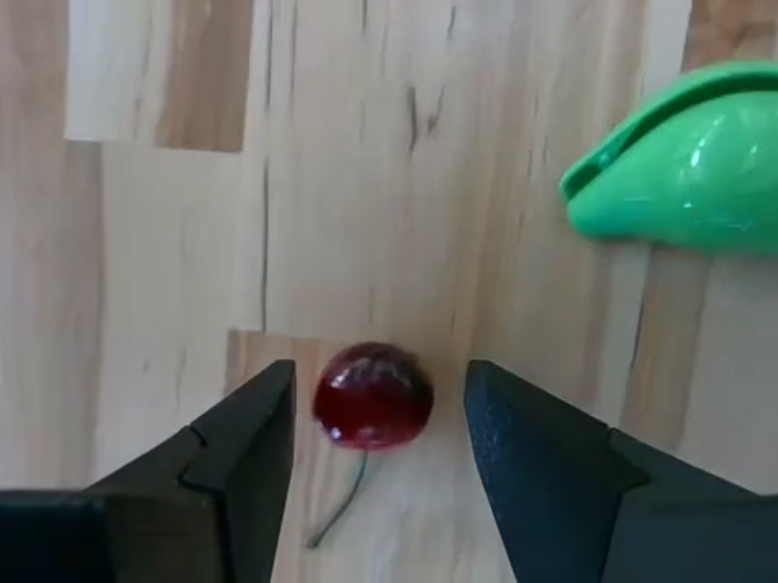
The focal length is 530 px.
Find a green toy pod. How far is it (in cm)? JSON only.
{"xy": [722, 172], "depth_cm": 8.6}
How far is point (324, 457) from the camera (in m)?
0.124
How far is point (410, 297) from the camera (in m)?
0.118
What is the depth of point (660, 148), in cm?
9.1
